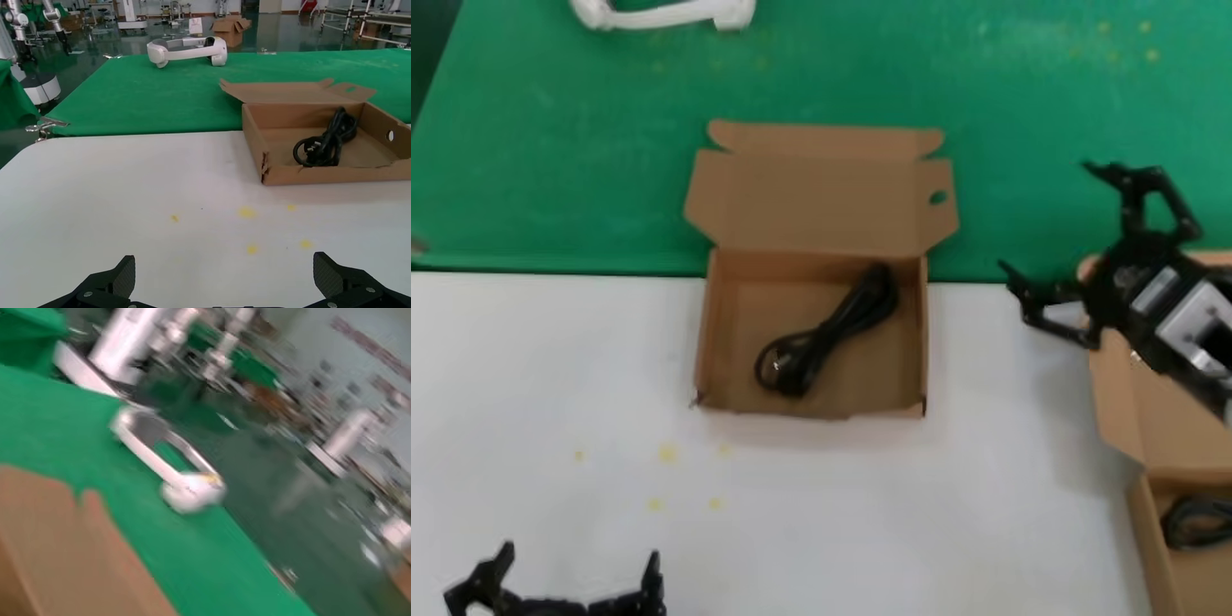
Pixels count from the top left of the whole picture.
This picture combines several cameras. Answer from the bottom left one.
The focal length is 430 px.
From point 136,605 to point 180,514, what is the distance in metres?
0.281

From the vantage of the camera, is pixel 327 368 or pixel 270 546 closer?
pixel 270 546

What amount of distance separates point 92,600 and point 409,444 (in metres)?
5.519

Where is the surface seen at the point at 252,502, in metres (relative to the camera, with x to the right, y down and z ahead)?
(0.348, 0.300, 3.194)

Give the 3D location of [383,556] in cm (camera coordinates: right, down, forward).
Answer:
(157.2, 84.2, 379.1)

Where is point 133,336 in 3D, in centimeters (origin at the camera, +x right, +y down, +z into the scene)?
(-43.8, -76.6, 267.4)

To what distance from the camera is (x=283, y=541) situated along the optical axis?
2920 millimetres

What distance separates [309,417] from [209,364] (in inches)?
131.61

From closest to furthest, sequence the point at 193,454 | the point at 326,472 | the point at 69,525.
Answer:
the point at 69,525
the point at 193,454
the point at 326,472

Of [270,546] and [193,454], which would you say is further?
[270,546]

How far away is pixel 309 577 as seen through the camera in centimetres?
270.6

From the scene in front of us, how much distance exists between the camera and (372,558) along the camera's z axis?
3.593 meters

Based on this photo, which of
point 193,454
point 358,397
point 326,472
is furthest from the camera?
point 358,397

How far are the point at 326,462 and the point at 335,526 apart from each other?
4.888ft

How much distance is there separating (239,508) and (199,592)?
7.763ft

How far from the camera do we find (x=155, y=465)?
2.544ft

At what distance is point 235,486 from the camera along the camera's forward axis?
3249 millimetres

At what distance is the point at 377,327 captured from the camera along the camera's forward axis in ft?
18.510

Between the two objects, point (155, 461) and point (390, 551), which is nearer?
point (155, 461)

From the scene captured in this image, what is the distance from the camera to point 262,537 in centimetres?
281.7

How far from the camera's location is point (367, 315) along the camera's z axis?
569.4 centimetres

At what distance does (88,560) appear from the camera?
522mm

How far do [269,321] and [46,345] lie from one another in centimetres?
517.1
